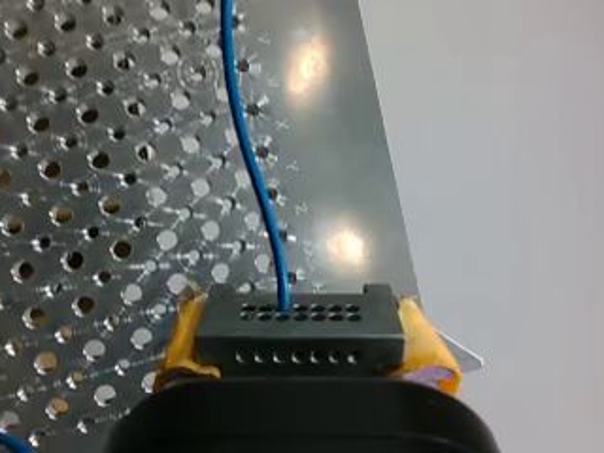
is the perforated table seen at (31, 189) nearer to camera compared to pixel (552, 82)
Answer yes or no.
Yes.
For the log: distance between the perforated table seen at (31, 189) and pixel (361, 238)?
14.7 cm.
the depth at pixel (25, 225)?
23.6 cm.
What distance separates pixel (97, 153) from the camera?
24.5 cm.
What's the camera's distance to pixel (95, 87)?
24.4 cm.
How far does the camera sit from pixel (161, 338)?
24.7 cm.
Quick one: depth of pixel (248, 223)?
25.8 cm.
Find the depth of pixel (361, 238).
27.1 cm.
